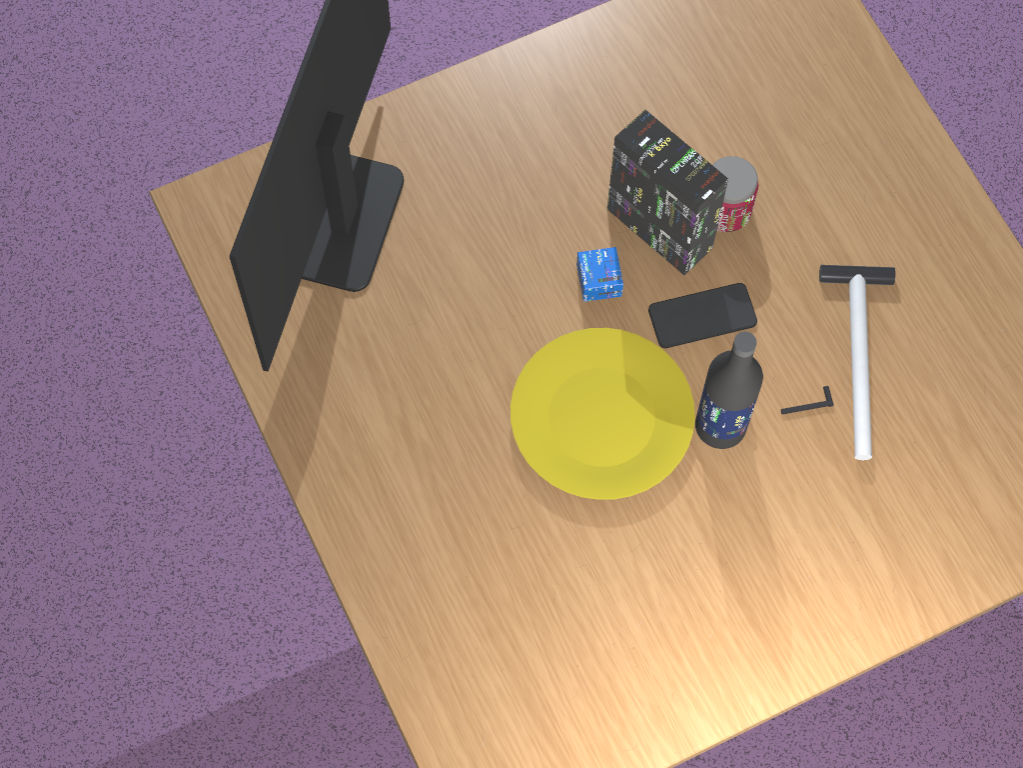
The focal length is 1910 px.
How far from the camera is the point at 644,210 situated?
9.264ft

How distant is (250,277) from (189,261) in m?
0.429

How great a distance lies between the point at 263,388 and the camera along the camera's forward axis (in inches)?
110.68

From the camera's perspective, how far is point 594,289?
9.291 feet

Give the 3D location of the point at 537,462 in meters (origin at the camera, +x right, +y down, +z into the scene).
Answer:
(0.038, 0.113, 2.749)

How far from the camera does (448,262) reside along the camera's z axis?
9.485ft

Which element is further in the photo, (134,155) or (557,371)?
(134,155)

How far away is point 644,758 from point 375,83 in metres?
1.740

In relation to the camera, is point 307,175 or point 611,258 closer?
point 307,175

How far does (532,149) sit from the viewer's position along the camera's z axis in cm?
296.6

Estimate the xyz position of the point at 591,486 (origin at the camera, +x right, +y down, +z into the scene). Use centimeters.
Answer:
(11.5, 14.7, 273.9)

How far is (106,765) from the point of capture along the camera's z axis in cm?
333.4

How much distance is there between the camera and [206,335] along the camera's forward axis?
3647 mm

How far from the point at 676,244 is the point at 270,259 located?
0.624 m

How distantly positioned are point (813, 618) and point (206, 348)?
144.1cm

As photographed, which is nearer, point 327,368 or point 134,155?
point 327,368

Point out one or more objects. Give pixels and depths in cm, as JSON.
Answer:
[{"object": "box", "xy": [665, 192], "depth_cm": 272.5}, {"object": "jar", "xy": [737, 192], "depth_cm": 282.2}]

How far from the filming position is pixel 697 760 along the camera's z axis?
3.342 m
